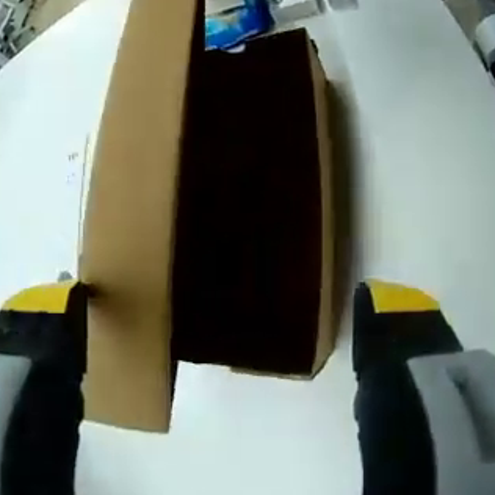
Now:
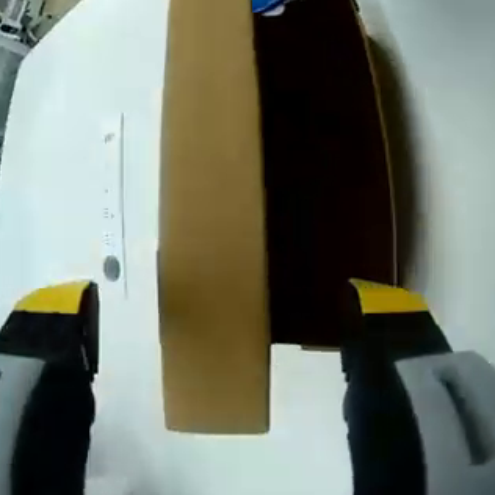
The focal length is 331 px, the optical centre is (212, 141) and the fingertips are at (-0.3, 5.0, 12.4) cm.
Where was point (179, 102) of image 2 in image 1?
[114, 121]
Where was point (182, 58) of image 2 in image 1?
[123, 83]
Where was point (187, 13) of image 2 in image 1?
[135, 41]
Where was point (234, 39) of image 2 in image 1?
[170, 68]
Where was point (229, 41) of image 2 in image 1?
[166, 70]
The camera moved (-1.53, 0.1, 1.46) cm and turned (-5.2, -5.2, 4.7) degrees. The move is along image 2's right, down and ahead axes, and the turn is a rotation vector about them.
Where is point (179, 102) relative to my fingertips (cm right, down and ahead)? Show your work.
Match in image 1: (114, 121)
Lens distortion: too large to triangulate
Estimated depth: about 13.1 cm
Right of the camera = (x - centre x) * depth / focal length = (179 - 212) * 13.1 / 331 = -1.3 cm
Down from the camera = (y - centre y) * depth / focal length = (102 - 141) * 13.1 / 331 = -1.5 cm
From the fingertips = (right, down, depth) - fingertips = (-1.3, -1.5, 13.1) - (-0.3, 5.0, 12.4) = (-1.0, -6.5, 0.7) cm
If I closed now, would that point be between the fingertips? no
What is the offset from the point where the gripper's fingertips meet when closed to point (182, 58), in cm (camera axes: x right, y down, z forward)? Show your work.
Match in image 1: (123, 83)
Lens distortion: too large to triangulate
Estimated depth: about 13.8 cm
Right of the camera = (x - centre x) * depth / focal length = (182 - 212) * 13.8 / 331 = -1.3 cm
Down from the camera = (y - centre y) * depth / focal length = (58 - 141) * 13.8 / 331 = -3.5 cm
From the fingertips = (right, down, depth) - fingertips = (-1.3, -3.5, 13.8) - (-0.3, 5.0, 12.4) = (-1.0, -8.5, 1.4) cm
If I closed now, would that point be between the fingertips? no
